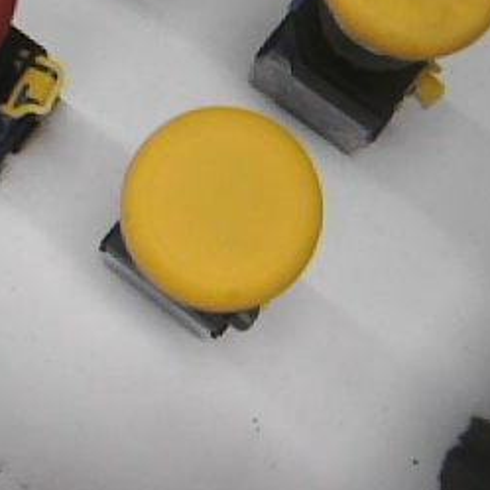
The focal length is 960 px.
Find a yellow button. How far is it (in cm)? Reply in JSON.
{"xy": [223, 191], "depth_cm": 17.8}
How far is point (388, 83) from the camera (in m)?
0.223
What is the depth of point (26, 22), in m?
0.258
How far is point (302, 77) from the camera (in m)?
0.235
